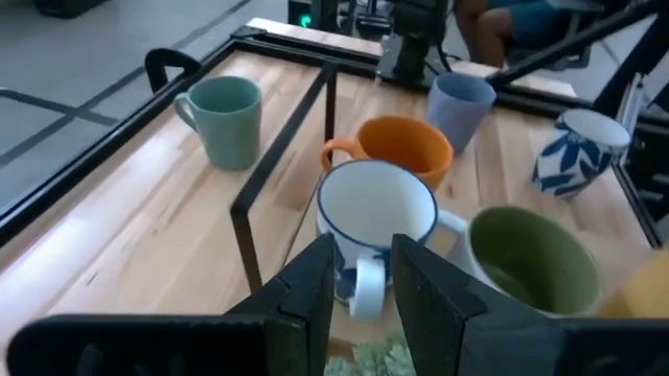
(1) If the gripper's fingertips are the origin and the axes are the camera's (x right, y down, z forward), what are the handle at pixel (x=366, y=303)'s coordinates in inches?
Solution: (0.3, 1.9, 3.7)
